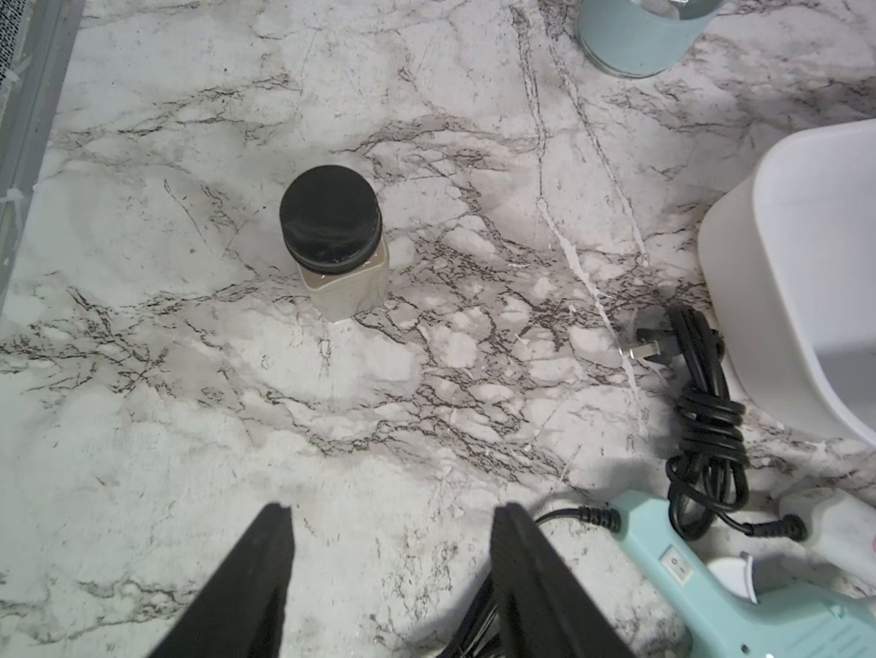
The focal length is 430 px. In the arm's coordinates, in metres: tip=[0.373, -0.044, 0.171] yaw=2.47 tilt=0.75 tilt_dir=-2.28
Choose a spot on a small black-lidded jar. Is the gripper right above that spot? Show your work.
Small black-lidded jar: pixel (334, 226)
Spot straight below the gripper: (375, 454)
Offset right in the image ≈ -0.018 m
Offset up in the image ≈ 0.090 m
Image right, in the arm's axes = (cos(yaw), sin(yaw)) = (cos(2.47), sin(2.47)) = (-0.783, 0.622)
Image up, in the arm's axes = (-sin(yaw), cos(yaw)) = (-0.622, -0.783)
Move = offset right × image right + offset up × image up = -0.018 × (-0.783, 0.622) + 0.090 × (-0.622, -0.783) = (-0.042, -0.082) m
Goal = tip + move = (0.373, -0.044) + (-0.042, -0.082) = (0.331, -0.126) m
Length of the move = √((-0.042)² + (-0.082)²) = 0.092 m
Lined up (within 0.02 m)? 0.092 ≥ 0.02, so no
